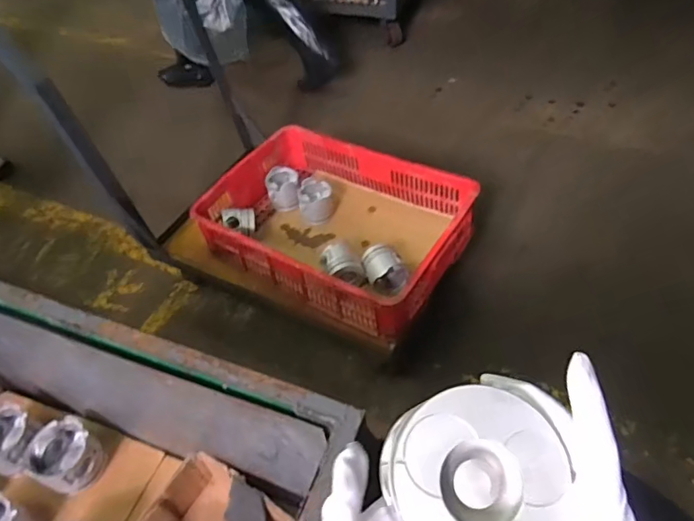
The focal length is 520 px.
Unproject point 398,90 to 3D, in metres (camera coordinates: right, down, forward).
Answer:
(0.209, -0.685, 2.074)

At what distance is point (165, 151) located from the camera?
2366 millimetres

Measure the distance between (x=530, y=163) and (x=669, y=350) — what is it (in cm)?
85.5

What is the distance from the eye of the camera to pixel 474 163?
6.124ft

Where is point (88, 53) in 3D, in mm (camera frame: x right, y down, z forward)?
(-1064, -852, 2124)

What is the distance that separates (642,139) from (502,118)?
47.2cm

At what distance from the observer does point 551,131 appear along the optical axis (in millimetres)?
1871

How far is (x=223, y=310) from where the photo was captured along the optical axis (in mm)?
1452

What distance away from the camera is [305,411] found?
1.632 feet

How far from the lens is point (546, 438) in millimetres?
276

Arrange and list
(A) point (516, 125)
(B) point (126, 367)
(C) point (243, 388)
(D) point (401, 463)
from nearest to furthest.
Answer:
(D) point (401, 463) < (C) point (243, 388) < (B) point (126, 367) < (A) point (516, 125)

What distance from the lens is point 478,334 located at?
128.1 cm

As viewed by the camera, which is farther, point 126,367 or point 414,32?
point 414,32

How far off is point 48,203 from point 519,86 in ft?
6.03

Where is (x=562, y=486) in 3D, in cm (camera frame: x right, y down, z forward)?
(11.2, 11.7, 26.7)

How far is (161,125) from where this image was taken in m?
2.32

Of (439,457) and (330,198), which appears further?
(330,198)

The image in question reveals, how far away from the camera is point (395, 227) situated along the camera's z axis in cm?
137.8

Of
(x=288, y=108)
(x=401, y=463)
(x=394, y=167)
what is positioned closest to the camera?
(x=401, y=463)

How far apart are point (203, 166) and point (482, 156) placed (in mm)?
1281

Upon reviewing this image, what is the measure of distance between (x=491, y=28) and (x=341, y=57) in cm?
74.2

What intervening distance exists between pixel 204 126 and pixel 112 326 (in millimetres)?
1923

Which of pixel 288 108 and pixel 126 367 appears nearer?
pixel 126 367
